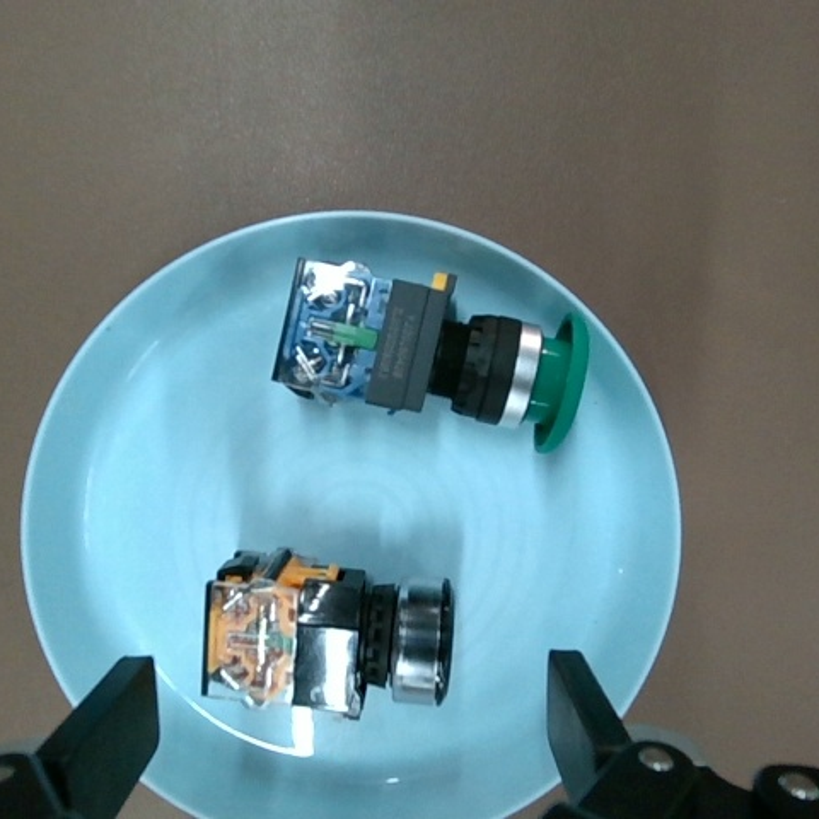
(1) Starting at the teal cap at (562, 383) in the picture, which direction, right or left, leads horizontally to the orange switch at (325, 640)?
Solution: Left
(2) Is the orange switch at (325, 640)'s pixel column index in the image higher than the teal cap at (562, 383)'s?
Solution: No
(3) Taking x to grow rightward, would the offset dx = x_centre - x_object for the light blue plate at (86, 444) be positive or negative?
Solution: Positive
